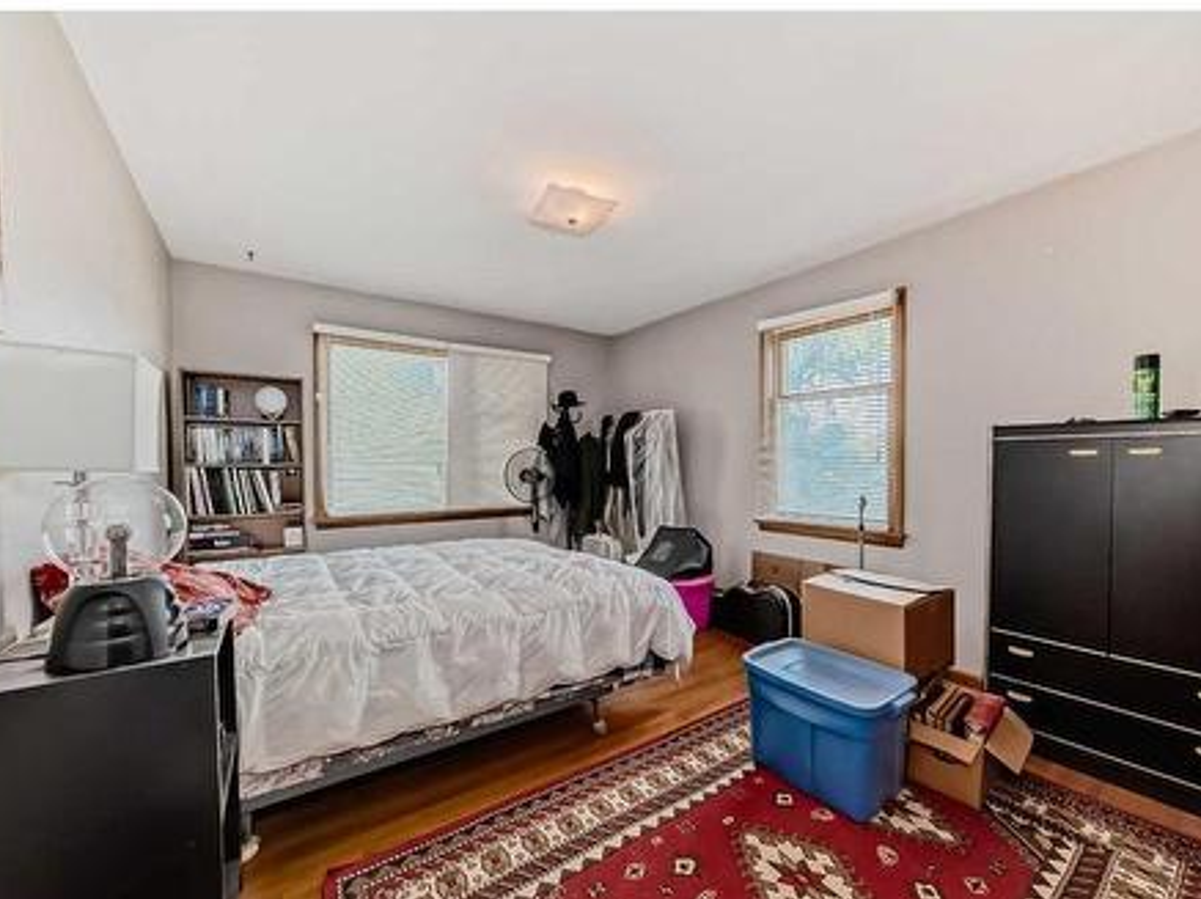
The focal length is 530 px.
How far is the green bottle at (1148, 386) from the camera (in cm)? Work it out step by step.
Edge pixels: (1146, 353), (1146, 419)
Actual span: about 23.5 cm
Apparent span = 419 - 353 = 66 px
Distance = focal length * actual span / apparent span = 530 * 23.5 / 66 = 188.7 cm
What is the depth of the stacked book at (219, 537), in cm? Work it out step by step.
Edge pixels: (187, 538), (250, 537)
Actual span: about 37.7 cm
Apparent span = sqrt((250 - 187)^2 + (538 - 537)^2) = 63 px
Distance = focal length * actual span / apparent span = 530 * 37.7 / 63 = 317.2 cm
